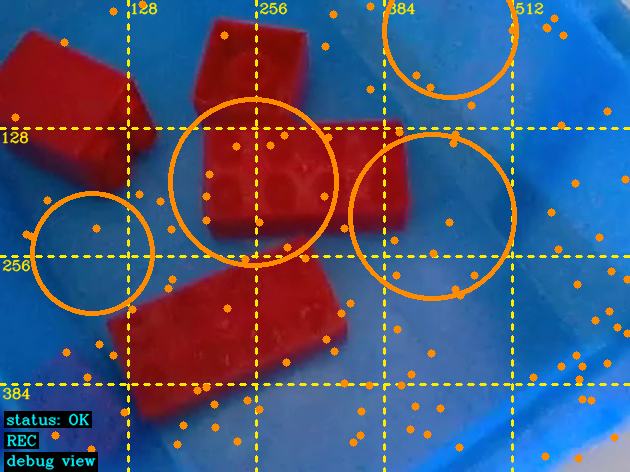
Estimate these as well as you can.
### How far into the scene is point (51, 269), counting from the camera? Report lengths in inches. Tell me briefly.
Point (51, 269) lies at roughly 10.0 inches from the camera.

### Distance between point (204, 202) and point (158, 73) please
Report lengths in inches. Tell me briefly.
Taking depth into account, point (204, 202) and point (158, 73) are 2.5 inches apart.

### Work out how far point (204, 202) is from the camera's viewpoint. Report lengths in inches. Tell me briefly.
From where the picture was taken, point (204, 202) is about 9.7 inches away.

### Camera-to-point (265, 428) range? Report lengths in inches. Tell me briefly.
From where the picture was taken, point (265, 428) is about 9.5 inches away.

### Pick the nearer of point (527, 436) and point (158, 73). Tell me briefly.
In the depth comparison of point (527, 436) and point (158, 73), the closer one is point (527, 436).

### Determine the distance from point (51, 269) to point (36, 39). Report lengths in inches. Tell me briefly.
From point (51, 269) to point (36, 39) it is 2.8 inches.

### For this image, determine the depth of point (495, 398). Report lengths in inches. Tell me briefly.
Point (495, 398) appears at a camera distance of 9.5 inches.

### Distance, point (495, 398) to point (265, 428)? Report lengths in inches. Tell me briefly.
The segment joining point (495, 398) and point (265, 428) has a length of 2.8 inches.

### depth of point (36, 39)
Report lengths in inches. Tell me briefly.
Seen from the camera, point (36, 39) lies at a depth of 9.9 inches.

